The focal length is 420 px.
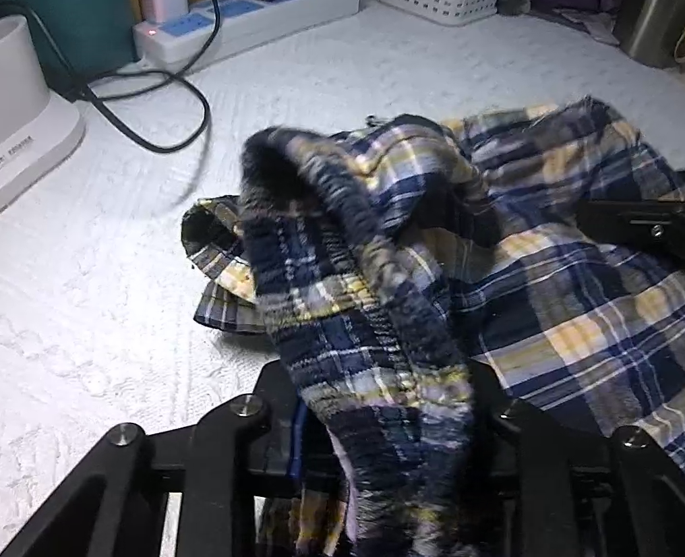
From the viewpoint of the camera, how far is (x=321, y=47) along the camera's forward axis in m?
0.27

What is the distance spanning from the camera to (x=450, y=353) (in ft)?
0.26

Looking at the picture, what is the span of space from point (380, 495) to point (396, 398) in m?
0.02

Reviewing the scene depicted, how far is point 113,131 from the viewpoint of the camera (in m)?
0.20

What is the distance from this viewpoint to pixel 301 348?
0.08 m

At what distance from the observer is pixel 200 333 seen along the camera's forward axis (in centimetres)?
14.1

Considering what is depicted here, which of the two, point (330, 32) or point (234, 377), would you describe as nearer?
point (234, 377)

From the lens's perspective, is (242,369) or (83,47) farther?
(83,47)

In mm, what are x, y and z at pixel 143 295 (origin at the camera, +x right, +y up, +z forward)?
(-77, -8, 148)

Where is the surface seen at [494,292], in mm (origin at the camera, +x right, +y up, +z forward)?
(48, -5, 126)

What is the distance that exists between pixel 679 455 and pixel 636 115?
0.28 m

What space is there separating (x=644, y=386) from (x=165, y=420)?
15.7 cm

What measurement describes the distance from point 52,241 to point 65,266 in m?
0.02

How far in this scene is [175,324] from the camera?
0.14 meters

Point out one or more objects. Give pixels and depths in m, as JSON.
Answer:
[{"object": "white quilted cover", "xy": [66, 317], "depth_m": 0.138}]

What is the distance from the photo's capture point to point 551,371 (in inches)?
4.46

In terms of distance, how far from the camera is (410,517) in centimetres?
7.4

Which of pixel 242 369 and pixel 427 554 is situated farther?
pixel 242 369
